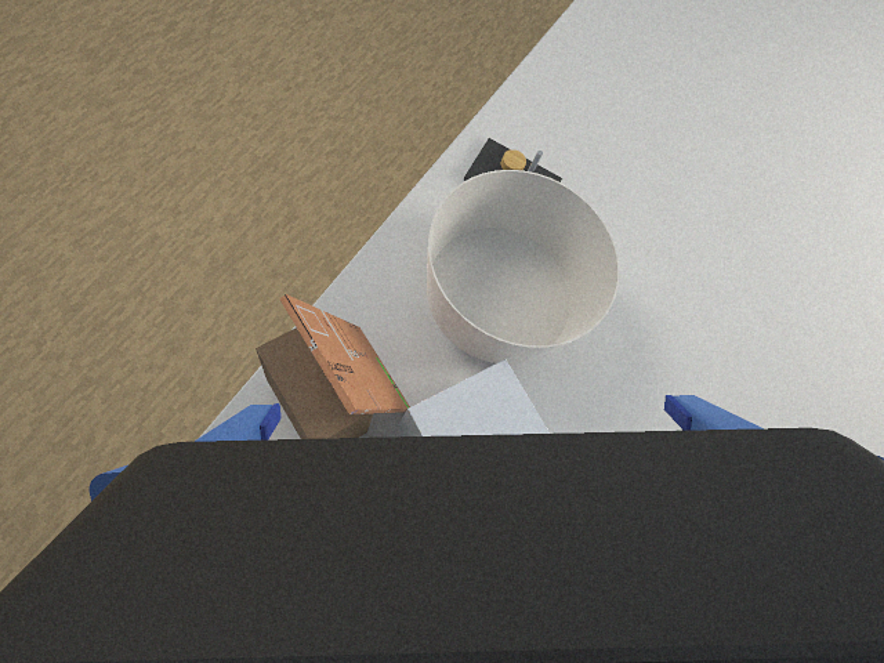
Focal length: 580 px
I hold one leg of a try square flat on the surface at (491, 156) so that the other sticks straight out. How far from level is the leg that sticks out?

About 90°

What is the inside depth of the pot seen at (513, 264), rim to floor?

About 87 mm

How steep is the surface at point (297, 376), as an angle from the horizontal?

About 0°

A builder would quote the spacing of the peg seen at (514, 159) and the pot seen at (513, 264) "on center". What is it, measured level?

About 163 mm

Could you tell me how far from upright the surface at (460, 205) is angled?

About 8°

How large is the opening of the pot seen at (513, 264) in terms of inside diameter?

About 182 mm

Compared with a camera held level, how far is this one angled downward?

About 67°

